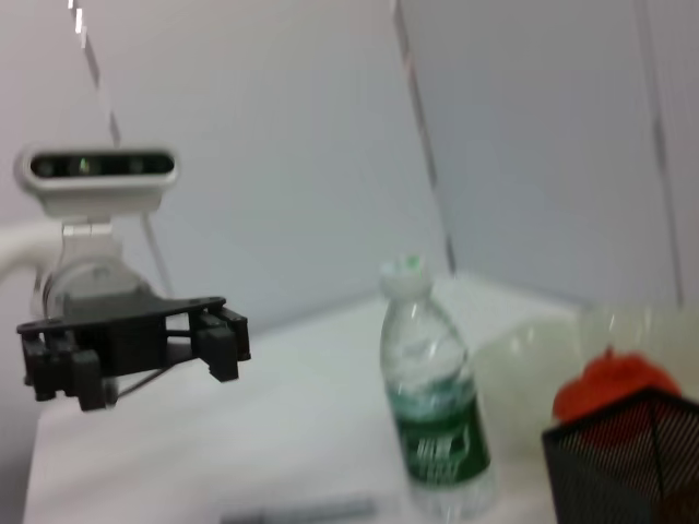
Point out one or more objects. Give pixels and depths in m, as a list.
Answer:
- pen holder (634,460): 0.346 m
- bottle (431,427): 0.419 m

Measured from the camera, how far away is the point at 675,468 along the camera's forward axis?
13.39 inches

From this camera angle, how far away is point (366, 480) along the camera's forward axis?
50.8 cm

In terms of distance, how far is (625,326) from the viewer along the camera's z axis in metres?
0.582

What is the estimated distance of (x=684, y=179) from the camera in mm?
588

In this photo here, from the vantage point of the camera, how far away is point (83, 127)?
2.638 ft

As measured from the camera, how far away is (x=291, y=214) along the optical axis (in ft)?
2.984

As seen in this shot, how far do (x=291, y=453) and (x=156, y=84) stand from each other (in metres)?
0.500

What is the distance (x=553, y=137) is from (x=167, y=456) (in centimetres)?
51.0

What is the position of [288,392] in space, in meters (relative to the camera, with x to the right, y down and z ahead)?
(-0.072, 0.136, 0.698)

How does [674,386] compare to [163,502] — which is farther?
[163,502]

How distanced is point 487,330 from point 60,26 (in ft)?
1.995

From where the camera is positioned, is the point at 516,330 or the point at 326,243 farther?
the point at 326,243

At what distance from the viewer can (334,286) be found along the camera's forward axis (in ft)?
3.114

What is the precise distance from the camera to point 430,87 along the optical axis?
90.2 cm

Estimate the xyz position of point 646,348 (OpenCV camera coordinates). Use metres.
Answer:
(0.246, 0.073, 0.567)

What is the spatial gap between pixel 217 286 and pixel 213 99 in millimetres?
245
